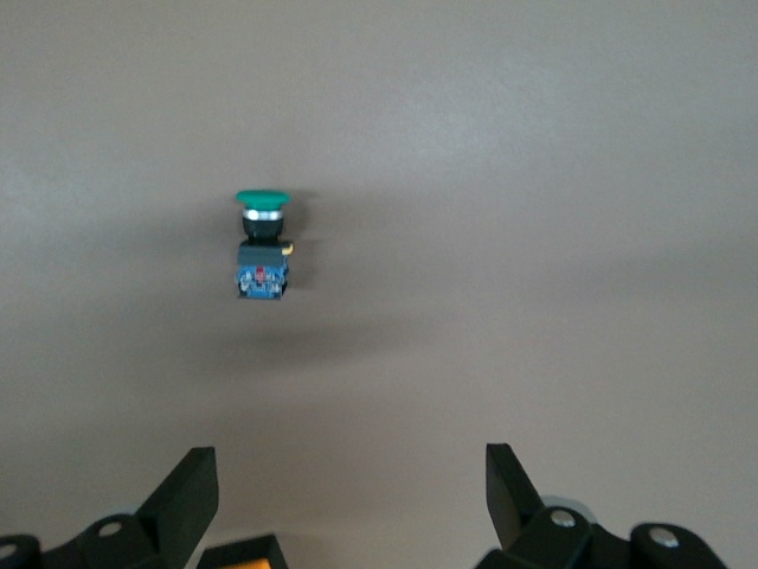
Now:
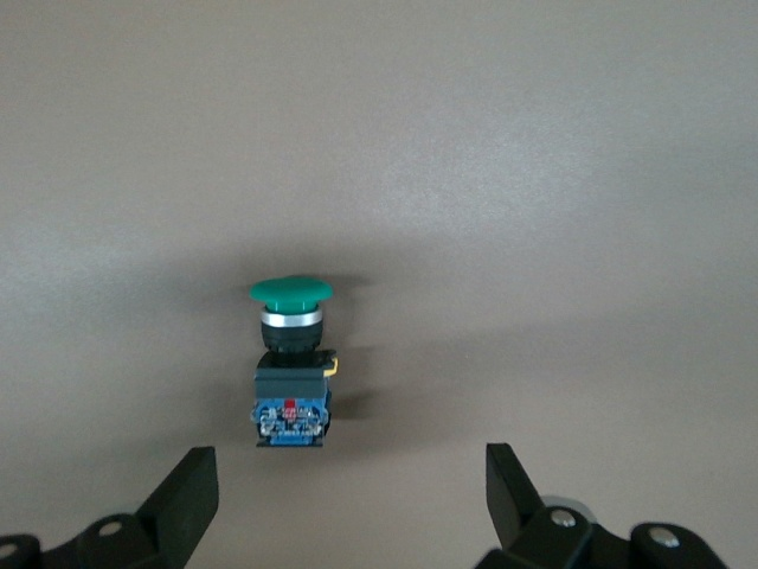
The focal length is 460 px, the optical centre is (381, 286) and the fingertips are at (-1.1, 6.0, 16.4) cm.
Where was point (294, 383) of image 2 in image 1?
[263, 256]
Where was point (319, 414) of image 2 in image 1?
[278, 278]
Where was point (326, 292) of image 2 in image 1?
[286, 198]
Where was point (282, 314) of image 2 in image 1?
[256, 211]
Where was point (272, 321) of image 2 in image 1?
[250, 216]
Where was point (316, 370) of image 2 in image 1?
[278, 249]
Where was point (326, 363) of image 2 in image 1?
[284, 246]
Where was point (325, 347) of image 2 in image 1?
[284, 238]
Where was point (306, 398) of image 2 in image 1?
[270, 267]
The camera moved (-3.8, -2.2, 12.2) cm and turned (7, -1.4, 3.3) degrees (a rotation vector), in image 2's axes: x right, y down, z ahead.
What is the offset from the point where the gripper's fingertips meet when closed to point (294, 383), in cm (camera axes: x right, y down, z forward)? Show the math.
In image 1: (263, 256)
Lens distortion: small
With the camera's turn undone = (263, 256) rotated by (-7, 1.4, -3.3) degrees = (275, 319)
Parallax in y = 319 - 383 = -64 px
Pixels from centre = 319 - 286 = 33 px
Depth = (focal length * move down - pixels from centre * move ahead) / parallax = (460 * (-2.2) - 33 * 12.2) / (-64) = (-1012 - 402.6) / (-64) = -1414.6 / (-64) = 22.1 cm
Right of the camera = (x - centre x) * depth / focal length = (294 - 381) * 22.1 / 460 = -4.2 cm
Down from the camera = (y - centre y) * depth / focal length = (383 - 286) * 22.1 / 460 = 4.7 cm
Offset = (right, down, depth) - fingertips = (-4.2, 4.7, 22.1) - (-1.1, 6.0, 16.4) = (-3.1, -1.3, 5.7) cm
Would closing now pinch that exact spot? no
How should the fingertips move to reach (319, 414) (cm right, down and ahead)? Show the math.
In image 1: (278, 278)
Lens distortion: small
With the camera's turn undone = (278, 278) rotated by (-7, 1.4, -3.3) degrees = (290, 340)
Parallax in y = 340 - 414 = -74 px
Pixels from centre = 340 - 286 = 54 px
Depth = (focal length * move down - pixels from centre * move ahead) / parallax = (460 * (-2.2) - 54 * 12.2) / (-74) = (-1012 - 658.8) / (-74) = -1670.8 / (-74) = 22.6 cm
Right of the camera = (x - centre x) * depth / focal length = (319 - 381) * 22.6 / 460 = -3.0 cm
Down from the camera = (y - centre y) * depth / focal length = (414 - 286) * 22.6 / 460 = 6.3 cm
Offset = (right, down, depth) - fingertips = (-3.0, 6.3, 22.6) - (-1.1, 6.0, 16.4) = (-1.9, 0.3, 6.2) cm
Would closing now pinch that exact spot? no
